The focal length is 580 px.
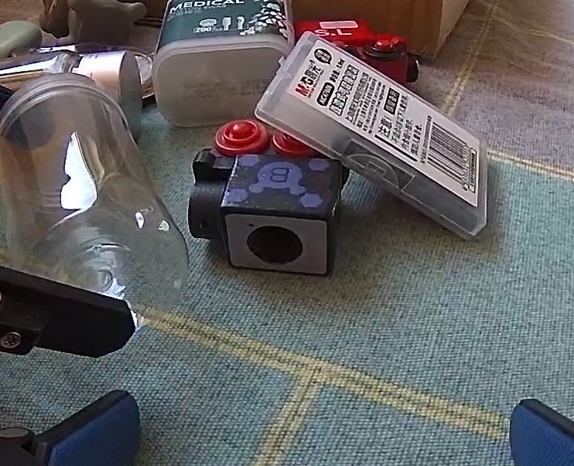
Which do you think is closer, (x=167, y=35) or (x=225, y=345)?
(x=225, y=345)

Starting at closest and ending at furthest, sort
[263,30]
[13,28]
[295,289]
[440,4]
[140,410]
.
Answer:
1. [140,410]
2. [295,289]
3. [263,30]
4. [440,4]
5. [13,28]

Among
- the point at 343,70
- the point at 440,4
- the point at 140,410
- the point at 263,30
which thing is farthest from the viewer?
the point at 440,4

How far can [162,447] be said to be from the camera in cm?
14.7

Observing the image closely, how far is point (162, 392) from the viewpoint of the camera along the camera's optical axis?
16.0cm

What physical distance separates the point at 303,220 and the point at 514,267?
78mm

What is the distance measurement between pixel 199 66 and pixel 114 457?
0.17 meters

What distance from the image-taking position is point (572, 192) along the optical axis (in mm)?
220

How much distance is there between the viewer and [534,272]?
188mm

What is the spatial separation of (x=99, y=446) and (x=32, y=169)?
9.9cm

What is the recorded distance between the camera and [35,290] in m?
0.12

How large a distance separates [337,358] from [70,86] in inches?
5.09

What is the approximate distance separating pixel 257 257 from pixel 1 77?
143 mm

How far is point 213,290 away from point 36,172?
70 millimetres

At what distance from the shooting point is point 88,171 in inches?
6.84

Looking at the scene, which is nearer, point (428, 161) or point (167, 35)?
point (428, 161)

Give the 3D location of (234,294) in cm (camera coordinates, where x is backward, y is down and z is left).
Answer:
(-18.6, 2.0, 1.7)

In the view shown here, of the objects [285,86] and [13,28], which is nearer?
[285,86]

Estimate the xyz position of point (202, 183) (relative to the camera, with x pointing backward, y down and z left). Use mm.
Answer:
(-194, -17, 29)

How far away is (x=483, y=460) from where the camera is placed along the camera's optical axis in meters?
0.14

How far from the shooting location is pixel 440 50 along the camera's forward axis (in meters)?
0.31

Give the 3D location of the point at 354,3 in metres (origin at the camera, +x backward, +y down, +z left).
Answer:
(-0.286, -0.122, -0.034)

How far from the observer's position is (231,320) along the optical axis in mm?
179
